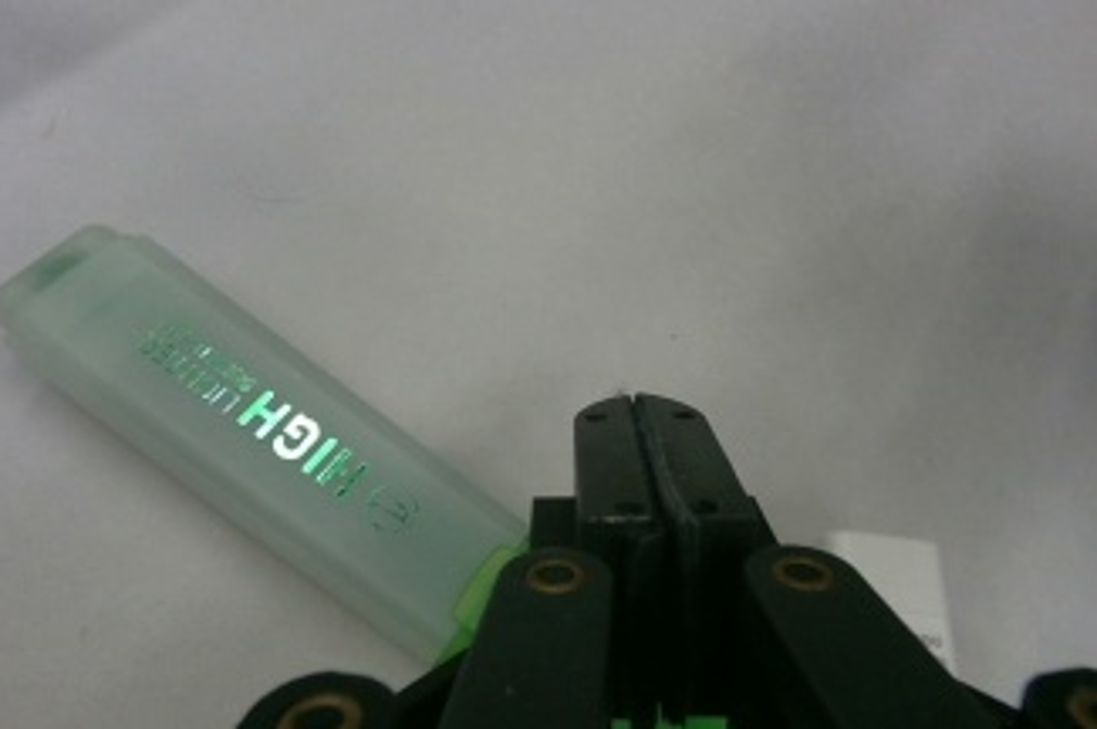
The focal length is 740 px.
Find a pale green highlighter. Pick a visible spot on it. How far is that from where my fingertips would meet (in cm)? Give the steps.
Where the fingertips would meet: at (635, 454), depth: about 11.4 cm
Pale green highlighter: at (291, 457), depth: about 10.1 cm
Ahead = object depth - fingertip depth = 10.1 - 11.4 = -1.3 cm
Right of the fingertips: about -4.8 cm
Down from the fingertips: about 0.0 cm
Straight-line distance = sqrt(ahead^2 + right^2 + down^2) = sqrt((-1.3)^2 + (-4.8)^2 + 0.0^2) = 5.0 cm
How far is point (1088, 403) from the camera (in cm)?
16.0
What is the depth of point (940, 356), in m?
0.155
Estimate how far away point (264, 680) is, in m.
0.102
